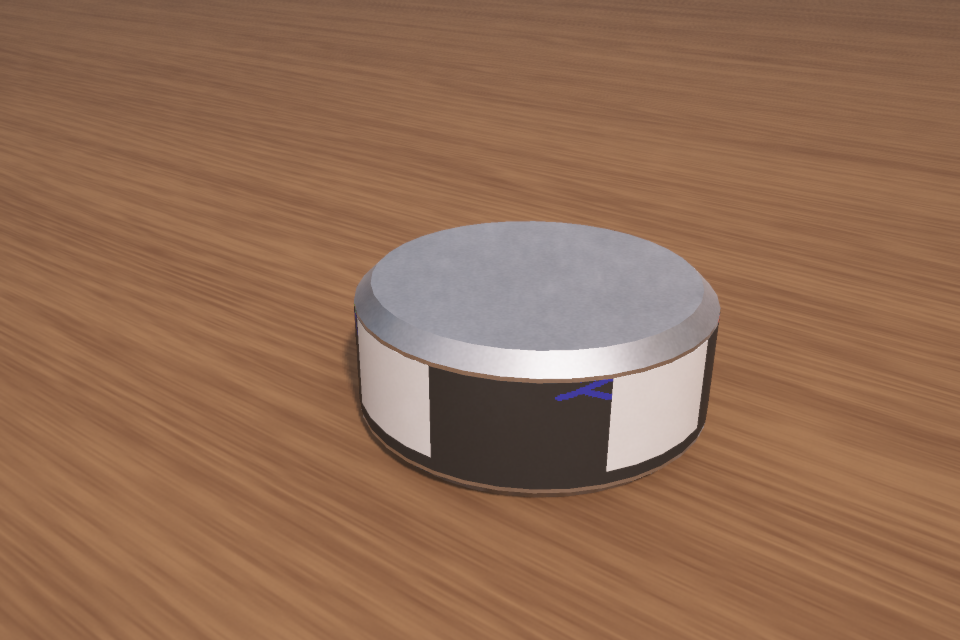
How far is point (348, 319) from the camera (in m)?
0.270

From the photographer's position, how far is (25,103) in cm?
54.1

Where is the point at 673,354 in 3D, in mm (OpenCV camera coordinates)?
(39, 7, 183)

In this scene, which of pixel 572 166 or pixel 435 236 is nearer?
pixel 435 236

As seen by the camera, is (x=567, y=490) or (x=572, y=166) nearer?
(x=567, y=490)

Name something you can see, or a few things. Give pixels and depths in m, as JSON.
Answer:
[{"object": "can", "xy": [535, 356], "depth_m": 0.176}]

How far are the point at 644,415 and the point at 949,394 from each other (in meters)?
0.099

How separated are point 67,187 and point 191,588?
0.909 feet

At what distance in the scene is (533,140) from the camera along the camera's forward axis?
466 millimetres

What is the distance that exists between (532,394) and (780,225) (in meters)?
0.209

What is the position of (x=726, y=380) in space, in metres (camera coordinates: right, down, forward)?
(0.065, 0.016, 0.238)

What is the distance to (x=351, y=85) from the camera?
1.956 feet

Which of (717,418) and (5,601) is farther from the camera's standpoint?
(717,418)

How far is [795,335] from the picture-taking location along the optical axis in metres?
0.262

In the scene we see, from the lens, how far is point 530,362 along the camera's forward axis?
176mm

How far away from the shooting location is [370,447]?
0.208 m

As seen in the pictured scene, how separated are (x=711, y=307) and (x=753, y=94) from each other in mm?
419

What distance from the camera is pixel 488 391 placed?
0.582ft
